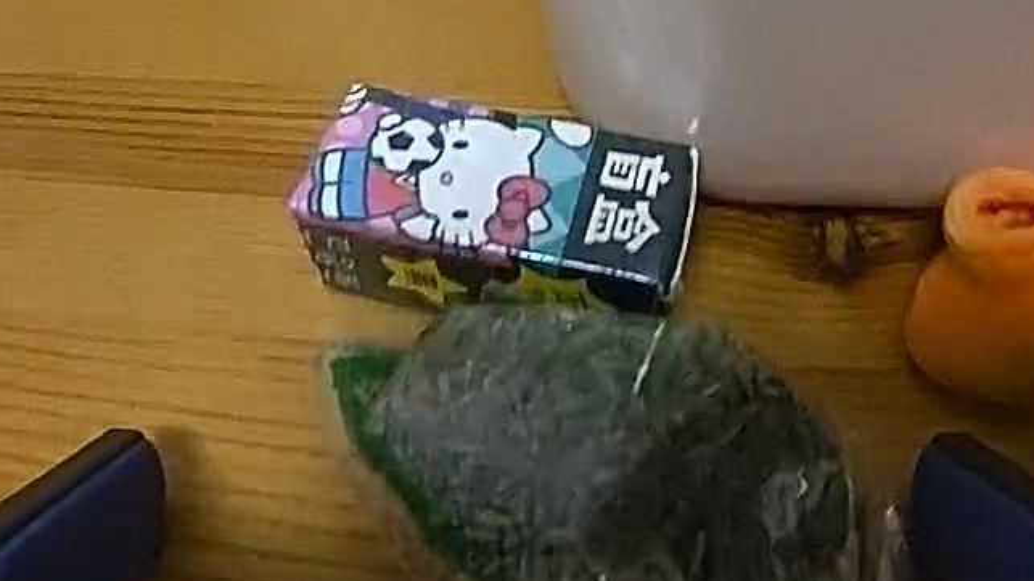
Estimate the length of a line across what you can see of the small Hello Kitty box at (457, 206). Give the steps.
True size ≈ 5.0 cm
Edge pixels: (301, 180), (686, 244)
Size in the image = √((686 − 301)² + (244 − 180)²) = 390 px
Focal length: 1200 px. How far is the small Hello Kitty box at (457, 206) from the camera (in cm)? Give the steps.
Depth = focal length × true size / size in the image = 1200 × 5.0 / 390 = 15.4 cm
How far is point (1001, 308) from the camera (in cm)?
15.0
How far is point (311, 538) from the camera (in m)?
0.148
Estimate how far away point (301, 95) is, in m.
0.195
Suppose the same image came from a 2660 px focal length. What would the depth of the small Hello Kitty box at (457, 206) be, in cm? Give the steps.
Depth = focal length × true size / size in the image = 2660 × 5.0 / 390 = 34.1 cm
